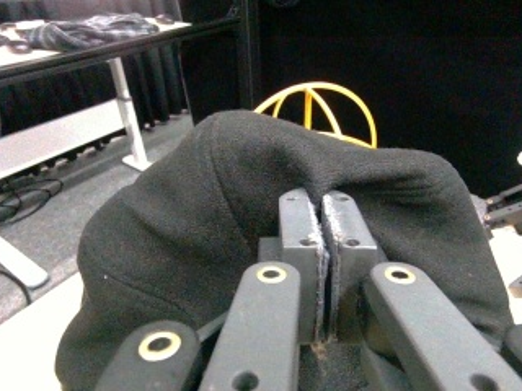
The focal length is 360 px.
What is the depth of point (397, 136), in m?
1.450
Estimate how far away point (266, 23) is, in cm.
147.0
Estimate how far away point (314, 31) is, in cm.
138.3
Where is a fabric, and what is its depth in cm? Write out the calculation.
Pixel: (59, 36)
Edge pixels: (30, 40), (150, 23)
Size in the image = sqrt((150 - 30)^2 + (40 - 23)^2) = 121 px
Physical size: about 35.9 cm
Distance = focal length * physical size / size in the image = 360 * 35.9 / 121 = 106.8 cm
